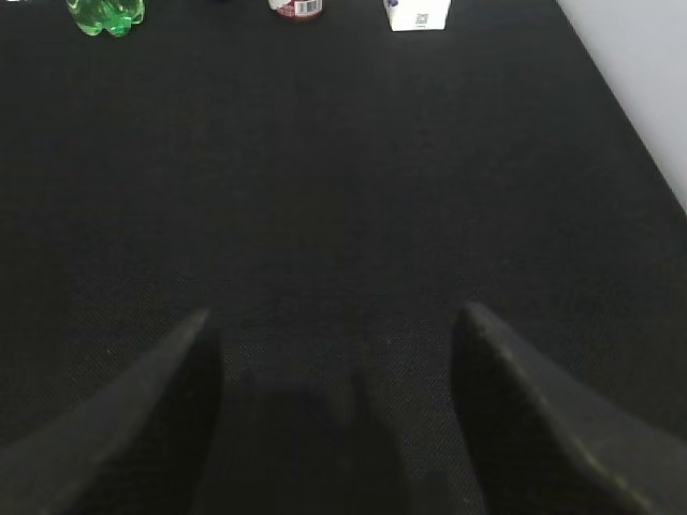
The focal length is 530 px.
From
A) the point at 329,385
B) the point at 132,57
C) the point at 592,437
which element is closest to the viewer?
the point at 592,437

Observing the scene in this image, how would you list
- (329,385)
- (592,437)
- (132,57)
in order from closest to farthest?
1. (592,437)
2. (329,385)
3. (132,57)

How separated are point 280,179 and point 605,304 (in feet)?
0.682

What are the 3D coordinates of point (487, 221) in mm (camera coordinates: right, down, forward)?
(89, -10, 330)

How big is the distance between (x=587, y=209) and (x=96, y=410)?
327 millimetres

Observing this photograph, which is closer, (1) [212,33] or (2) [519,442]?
(2) [519,442]

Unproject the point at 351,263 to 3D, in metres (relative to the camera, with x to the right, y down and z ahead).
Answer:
(0.003, 0.015, 0.306)

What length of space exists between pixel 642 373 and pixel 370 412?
144mm

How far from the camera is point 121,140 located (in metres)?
0.354

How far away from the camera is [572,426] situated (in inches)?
2.89

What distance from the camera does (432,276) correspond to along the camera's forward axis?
304 millimetres

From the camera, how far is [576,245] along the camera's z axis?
0.323 metres

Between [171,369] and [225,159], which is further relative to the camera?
[225,159]

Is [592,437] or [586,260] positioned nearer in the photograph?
[592,437]

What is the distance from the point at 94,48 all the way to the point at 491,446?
42.6 cm

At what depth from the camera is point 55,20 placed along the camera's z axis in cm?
42.9

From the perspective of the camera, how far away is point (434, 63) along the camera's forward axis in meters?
0.426

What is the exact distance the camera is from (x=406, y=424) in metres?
0.252

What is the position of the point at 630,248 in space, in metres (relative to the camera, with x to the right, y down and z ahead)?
(0.174, 0.006, 0.324)

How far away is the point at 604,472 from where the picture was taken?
0.065 meters

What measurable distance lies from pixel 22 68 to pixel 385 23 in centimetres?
28.8

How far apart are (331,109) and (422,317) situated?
0.176 m

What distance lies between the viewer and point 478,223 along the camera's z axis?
1.078 ft
